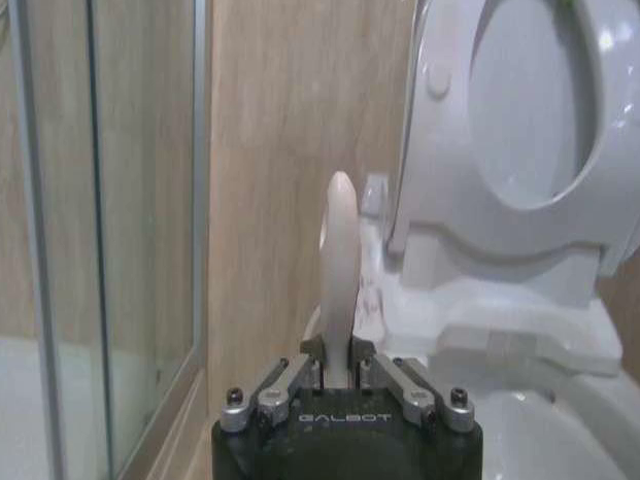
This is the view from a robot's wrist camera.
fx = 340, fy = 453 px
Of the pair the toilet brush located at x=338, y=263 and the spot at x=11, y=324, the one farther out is the spot at x=11, y=324.
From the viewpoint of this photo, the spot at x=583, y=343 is 52.3 cm away.
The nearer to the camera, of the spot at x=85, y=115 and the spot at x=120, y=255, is the spot at x=85, y=115.
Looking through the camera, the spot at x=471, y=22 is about 51.0 cm away.
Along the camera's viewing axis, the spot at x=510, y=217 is 51.2 cm out.
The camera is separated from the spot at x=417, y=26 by 50.5 cm.
